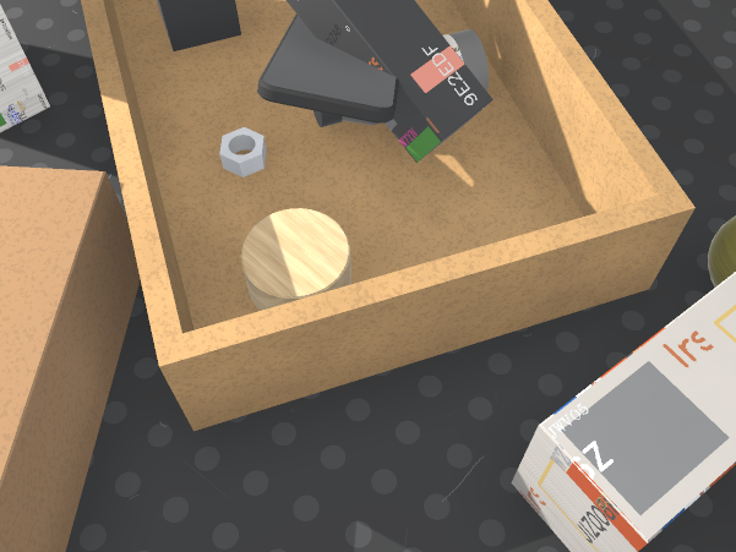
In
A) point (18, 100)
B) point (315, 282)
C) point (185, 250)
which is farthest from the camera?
point (18, 100)

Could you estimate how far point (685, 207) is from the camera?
37.5cm

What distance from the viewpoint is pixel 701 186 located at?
1.564 feet

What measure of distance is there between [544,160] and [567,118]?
43 millimetres

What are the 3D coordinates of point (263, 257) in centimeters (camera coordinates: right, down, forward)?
(-5.5, -1.0, 41.3)

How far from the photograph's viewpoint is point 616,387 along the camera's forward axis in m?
0.323

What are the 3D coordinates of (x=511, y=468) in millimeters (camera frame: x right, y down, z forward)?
(70, 95, 384)

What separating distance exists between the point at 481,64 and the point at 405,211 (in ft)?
0.342

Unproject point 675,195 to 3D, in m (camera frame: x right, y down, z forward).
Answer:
(0.149, -0.039, 0.379)

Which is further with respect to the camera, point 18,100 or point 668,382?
point 18,100

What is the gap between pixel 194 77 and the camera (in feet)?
1.730

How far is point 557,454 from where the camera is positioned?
1.034 ft

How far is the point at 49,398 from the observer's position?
0.337m

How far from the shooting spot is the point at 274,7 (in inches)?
22.24

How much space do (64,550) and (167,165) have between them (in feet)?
0.764

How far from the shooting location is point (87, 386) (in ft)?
1.237

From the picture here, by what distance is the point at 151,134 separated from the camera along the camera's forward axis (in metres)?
0.500

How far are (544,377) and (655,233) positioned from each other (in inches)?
3.65

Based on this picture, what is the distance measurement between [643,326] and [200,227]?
25.8 cm

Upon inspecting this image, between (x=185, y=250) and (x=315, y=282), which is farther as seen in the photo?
(x=185, y=250)

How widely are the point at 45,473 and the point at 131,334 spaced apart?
103 millimetres

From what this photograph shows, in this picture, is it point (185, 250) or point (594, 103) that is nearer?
point (594, 103)

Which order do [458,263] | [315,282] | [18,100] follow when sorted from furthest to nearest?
[18,100]
[315,282]
[458,263]
